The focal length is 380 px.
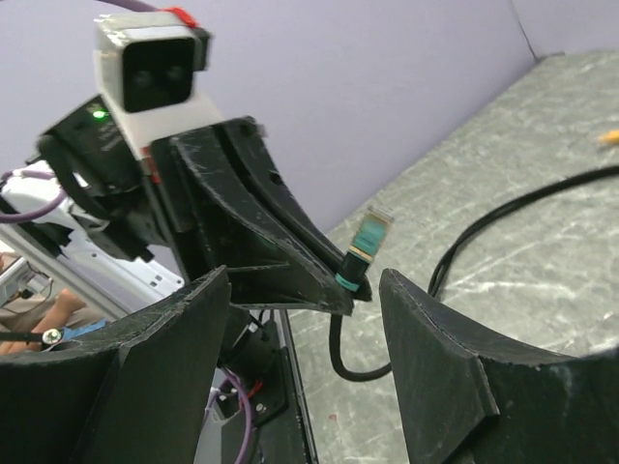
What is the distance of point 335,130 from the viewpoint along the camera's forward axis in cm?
77.3

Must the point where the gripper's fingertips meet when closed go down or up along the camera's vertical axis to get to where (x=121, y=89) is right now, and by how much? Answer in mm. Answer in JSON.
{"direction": "up", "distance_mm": 88}

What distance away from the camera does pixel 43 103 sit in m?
0.65

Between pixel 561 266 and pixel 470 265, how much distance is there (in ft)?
0.34

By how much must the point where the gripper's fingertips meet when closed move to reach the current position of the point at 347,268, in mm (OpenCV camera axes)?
(19, -2, 20)

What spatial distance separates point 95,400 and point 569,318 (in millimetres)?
396

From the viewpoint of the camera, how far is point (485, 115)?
745mm

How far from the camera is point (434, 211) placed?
614 millimetres

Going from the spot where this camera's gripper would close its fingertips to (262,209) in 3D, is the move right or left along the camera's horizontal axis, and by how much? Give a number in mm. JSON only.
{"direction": "left", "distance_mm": 23}

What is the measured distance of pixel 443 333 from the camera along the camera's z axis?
3.22 inches

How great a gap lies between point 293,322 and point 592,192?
45.7 cm

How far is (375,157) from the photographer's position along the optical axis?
80.8 centimetres

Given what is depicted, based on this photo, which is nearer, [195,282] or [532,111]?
[195,282]

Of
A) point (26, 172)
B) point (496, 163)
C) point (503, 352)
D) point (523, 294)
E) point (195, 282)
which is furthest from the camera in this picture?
point (496, 163)

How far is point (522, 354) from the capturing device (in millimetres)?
67

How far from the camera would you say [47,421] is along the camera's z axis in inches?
2.17

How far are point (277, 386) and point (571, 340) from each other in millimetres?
359

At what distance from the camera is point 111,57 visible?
177mm

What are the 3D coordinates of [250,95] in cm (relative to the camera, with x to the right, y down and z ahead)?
(-12.7, -25.6, 72.0)

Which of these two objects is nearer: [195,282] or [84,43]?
[195,282]

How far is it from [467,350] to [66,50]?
79.0 cm

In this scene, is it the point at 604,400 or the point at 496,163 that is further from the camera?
the point at 496,163

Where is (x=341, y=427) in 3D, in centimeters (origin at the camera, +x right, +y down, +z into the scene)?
(2.8, 22.0, 42.0)

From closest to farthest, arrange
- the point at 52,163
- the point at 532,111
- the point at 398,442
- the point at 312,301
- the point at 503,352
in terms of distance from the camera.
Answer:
the point at 503,352
the point at 312,301
the point at 52,163
the point at 398,442
the point at 532,111

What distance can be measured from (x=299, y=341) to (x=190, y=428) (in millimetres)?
499

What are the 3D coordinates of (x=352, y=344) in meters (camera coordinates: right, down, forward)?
(0.047, 0.152, 0.506)

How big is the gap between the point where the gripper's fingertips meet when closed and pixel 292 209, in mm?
60
